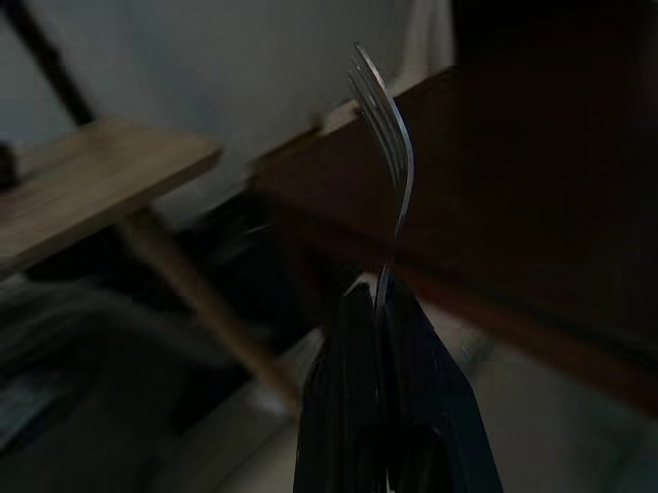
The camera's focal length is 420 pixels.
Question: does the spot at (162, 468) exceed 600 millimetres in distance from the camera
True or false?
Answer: True.

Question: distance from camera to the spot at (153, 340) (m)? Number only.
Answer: 0.982

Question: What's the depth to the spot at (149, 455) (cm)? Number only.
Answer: 86.6

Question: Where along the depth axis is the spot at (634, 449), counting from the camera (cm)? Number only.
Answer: 79.3

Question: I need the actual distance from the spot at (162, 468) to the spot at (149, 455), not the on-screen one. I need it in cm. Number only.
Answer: 10.2

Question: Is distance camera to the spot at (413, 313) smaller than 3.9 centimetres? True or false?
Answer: False.

